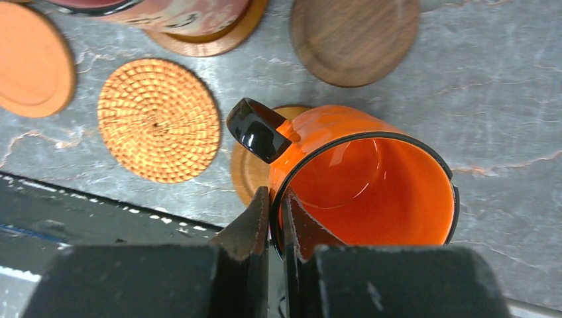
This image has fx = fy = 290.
Query: Planning a pinch grasp: is the brown coaster located at x=157, y=109 narrower than the 6.5 centimetres finger gap?
a. Yes
b. No
Result: b
Query: Work out how far the brown coaster located at x=157, y=109 is from the camera's viewpoint.
a. 52.1 centimetres
b. 114.5 centimetres
c. 23.7 centimetres
Result: c
Query: I need the actual distance from the ringed wood coaster located at x=248, y=168 to the brown coaster located at x=157, y=109, not the on-screen one.
a. 6.0 centimetres
b. 9.0 centimetres
Result: b
